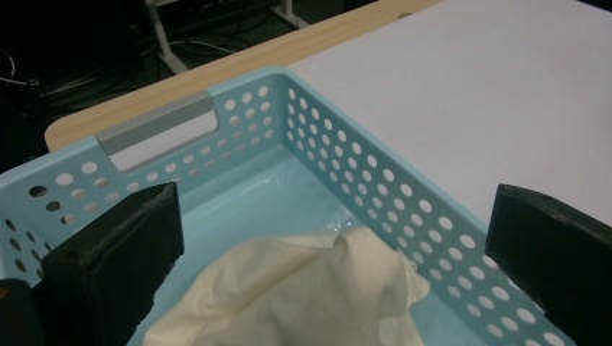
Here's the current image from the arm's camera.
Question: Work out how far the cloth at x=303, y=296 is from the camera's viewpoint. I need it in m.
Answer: 0.147

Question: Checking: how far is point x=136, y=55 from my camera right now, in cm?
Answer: 135.3

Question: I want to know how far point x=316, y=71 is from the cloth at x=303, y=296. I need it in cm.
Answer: 31.4

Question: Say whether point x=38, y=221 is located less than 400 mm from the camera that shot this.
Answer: Yes.

